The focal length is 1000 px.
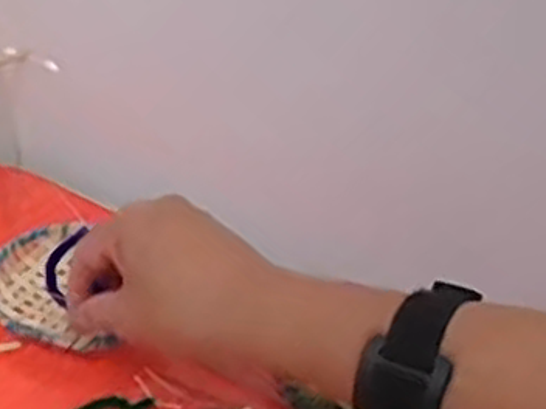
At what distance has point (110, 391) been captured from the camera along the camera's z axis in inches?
21.20

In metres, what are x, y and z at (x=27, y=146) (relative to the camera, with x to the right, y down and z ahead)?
(-0.185, -0.044, 0.742)

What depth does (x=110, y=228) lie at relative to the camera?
47.7 centimetres

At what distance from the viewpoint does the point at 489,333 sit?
0.396 meters

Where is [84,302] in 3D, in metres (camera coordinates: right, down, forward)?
(-0.097, 0.051, 0.510)

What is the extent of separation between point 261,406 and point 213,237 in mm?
118

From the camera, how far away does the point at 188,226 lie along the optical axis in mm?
454

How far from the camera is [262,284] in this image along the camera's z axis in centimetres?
43.6

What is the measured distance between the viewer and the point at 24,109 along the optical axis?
2.378ft

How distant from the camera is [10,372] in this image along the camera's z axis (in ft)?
1.782

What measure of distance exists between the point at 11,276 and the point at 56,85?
0.543 ft

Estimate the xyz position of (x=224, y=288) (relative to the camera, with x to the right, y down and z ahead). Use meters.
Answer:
(-0.021, 0.036, 0.427)

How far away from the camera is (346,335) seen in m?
0.419

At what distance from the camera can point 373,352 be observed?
0.411m
